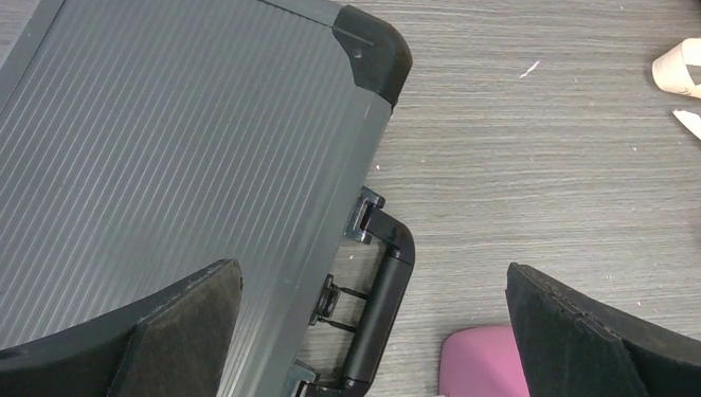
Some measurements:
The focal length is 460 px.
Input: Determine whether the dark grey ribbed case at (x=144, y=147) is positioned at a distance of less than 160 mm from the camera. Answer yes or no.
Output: No
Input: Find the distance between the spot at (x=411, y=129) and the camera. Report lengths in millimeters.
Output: 369 mm
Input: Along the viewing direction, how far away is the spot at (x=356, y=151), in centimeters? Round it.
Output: 26 cm
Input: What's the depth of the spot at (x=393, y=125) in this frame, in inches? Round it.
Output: 15 in
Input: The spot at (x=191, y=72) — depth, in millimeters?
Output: 258 mm
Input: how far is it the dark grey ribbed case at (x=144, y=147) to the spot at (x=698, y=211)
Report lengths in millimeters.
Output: 431 mm
